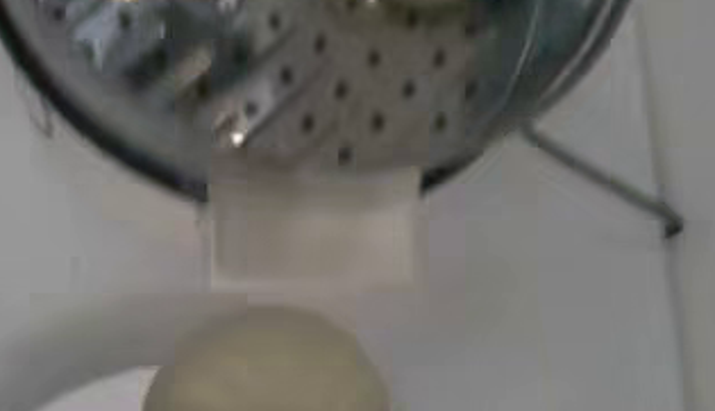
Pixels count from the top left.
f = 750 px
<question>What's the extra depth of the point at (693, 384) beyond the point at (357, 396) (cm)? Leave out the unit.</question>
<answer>34.3</answer>
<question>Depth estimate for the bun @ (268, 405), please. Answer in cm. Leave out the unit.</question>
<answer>22.2</answer>
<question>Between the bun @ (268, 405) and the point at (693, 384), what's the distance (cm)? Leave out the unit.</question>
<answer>44.9</answer>
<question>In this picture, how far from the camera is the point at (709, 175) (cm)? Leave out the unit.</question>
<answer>58.7</answer>
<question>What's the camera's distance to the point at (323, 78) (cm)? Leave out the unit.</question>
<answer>36.7</answer>
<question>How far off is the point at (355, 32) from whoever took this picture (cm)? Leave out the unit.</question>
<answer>37.8</answer>
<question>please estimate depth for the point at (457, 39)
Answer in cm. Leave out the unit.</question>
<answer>39.5</answer>
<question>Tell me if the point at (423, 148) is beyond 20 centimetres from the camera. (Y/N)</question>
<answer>Y</answer>
